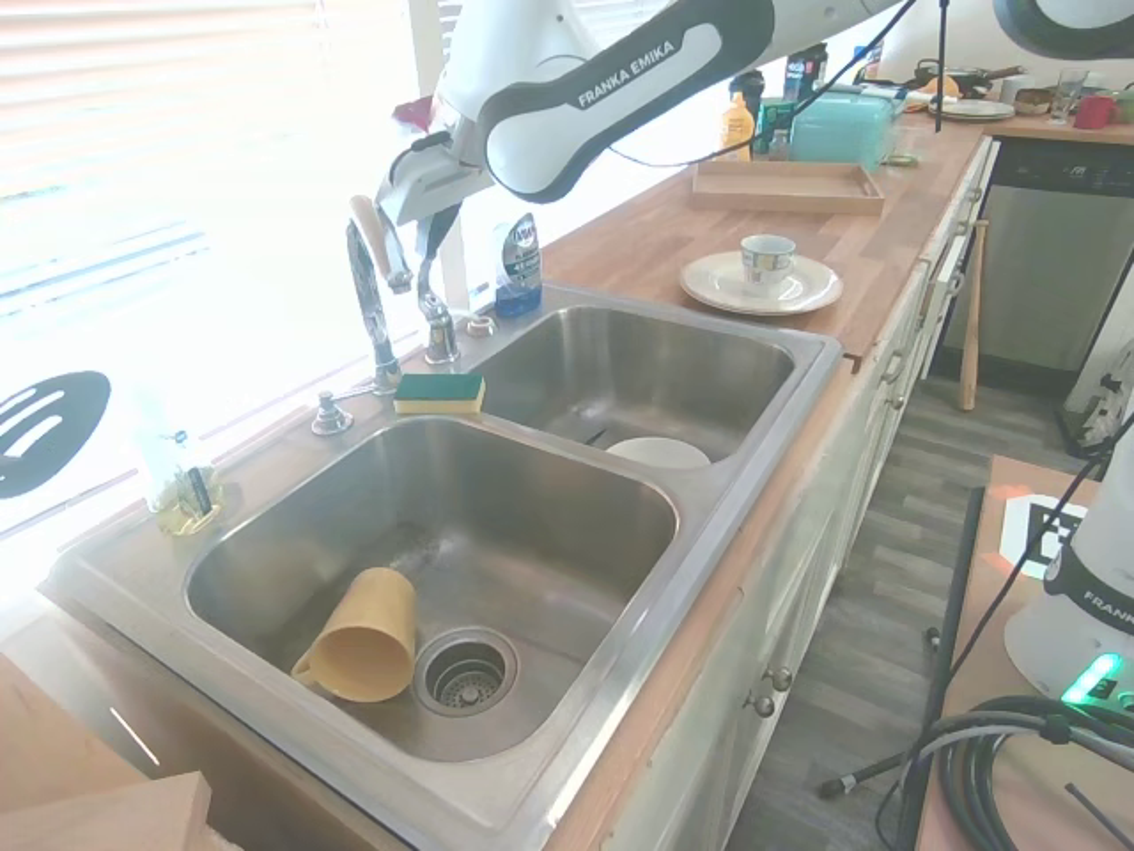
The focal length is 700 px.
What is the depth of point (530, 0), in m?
0.588
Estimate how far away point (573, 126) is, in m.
0.558
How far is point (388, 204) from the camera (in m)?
0.707
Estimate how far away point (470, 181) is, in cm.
77.0
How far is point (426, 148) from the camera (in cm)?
67.7
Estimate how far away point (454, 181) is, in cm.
74.3
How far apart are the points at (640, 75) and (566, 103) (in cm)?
6.2
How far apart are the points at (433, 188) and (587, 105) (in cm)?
23.5
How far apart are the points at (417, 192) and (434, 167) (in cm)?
3.0
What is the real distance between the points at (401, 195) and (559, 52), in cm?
20.1
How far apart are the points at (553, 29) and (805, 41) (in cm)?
21.7
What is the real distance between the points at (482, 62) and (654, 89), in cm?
18.8
